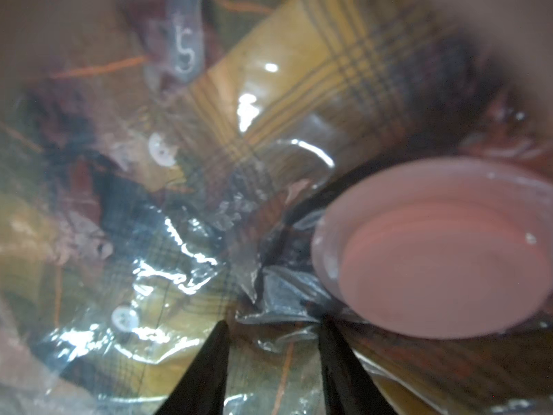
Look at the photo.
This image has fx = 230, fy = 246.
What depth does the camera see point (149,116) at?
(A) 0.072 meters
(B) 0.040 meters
A
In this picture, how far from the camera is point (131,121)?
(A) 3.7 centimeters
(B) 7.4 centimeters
B
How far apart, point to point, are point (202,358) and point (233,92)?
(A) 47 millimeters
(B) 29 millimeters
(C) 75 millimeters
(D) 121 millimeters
C
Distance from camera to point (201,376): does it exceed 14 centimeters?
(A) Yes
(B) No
B
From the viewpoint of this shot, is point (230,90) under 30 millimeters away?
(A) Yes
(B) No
B
